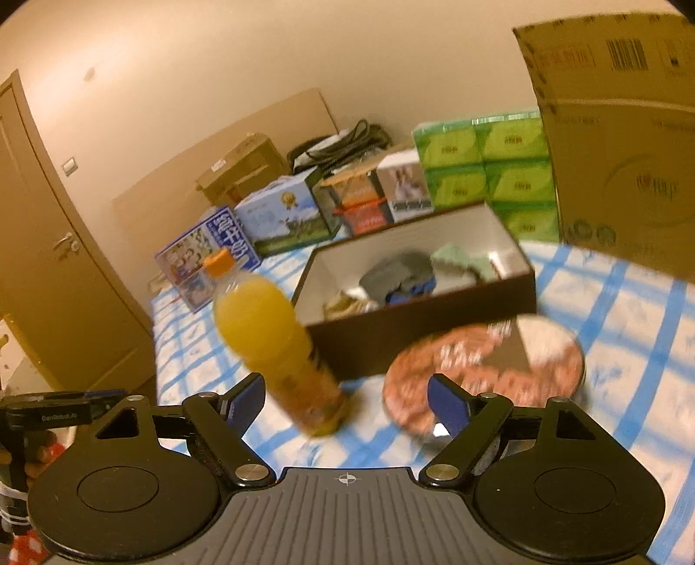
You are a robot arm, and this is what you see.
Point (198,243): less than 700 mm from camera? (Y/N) N
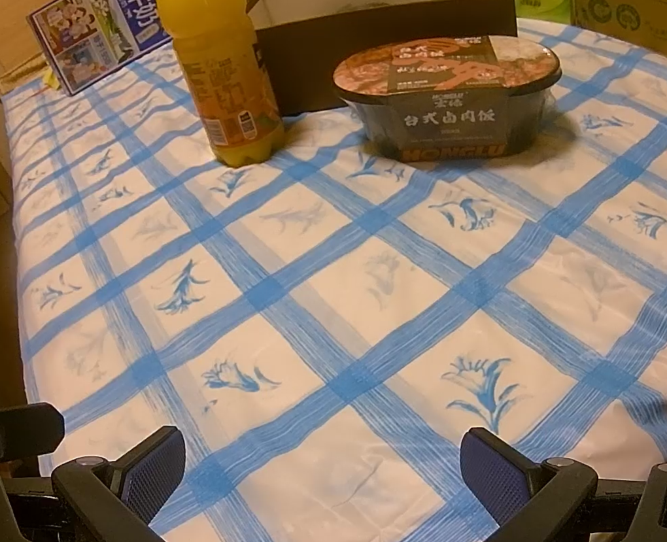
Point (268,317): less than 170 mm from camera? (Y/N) N
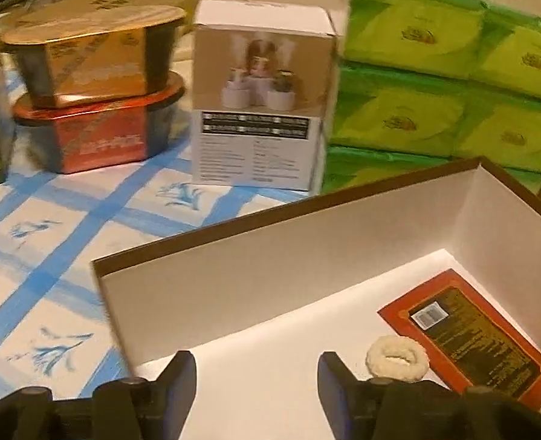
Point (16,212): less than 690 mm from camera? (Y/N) Y
